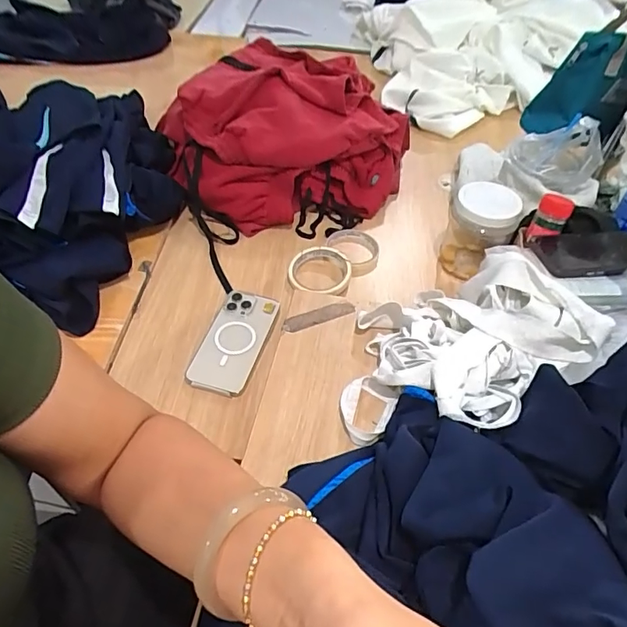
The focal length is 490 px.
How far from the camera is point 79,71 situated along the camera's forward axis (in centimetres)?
108.9

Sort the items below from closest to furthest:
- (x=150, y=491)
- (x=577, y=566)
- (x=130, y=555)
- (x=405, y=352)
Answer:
(x=150, y=491) → (x=577, y=566) → (x=130, y=555) → (x=405, y=352)

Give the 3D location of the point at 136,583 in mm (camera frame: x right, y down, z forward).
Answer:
(-163, 249, 448)

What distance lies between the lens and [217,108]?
0.788 m

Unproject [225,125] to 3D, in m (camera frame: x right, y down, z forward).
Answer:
(-0.139, -0.298, 0.773)

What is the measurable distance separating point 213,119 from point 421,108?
51.1 centimetres

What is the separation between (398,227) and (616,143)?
14.55 inches

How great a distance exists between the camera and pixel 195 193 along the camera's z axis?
797 mm

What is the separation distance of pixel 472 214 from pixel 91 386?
54.8 centimetres

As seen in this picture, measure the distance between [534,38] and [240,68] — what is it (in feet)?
2.372

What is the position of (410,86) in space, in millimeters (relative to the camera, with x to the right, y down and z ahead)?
(219, -513, 1097)

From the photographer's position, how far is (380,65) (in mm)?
1218

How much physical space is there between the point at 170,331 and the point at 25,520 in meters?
0.398

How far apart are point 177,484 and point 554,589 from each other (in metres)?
0.257

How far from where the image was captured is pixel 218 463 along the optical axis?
12.03 inches

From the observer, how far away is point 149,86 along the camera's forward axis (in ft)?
3.812

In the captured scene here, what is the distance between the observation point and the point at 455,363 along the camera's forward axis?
537 mm

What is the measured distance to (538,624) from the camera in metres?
0.312

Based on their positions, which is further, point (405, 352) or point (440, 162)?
point (440, 162)

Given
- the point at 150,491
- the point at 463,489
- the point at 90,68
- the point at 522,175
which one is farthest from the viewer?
the point at 90,68

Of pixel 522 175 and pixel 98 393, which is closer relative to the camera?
pixel 98 393

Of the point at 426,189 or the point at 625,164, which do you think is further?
the point at 426,189

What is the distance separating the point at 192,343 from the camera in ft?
2.118
